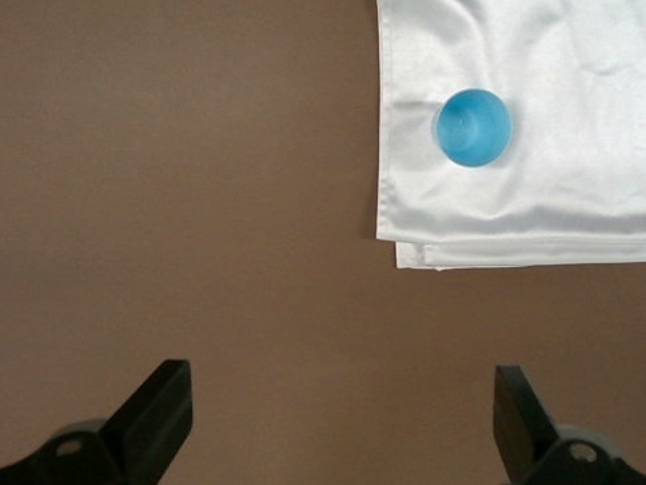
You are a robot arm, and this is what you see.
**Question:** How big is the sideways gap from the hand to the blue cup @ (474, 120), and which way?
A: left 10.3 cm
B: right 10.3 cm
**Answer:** B

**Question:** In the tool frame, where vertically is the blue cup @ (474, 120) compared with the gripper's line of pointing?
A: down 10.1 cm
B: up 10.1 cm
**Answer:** B

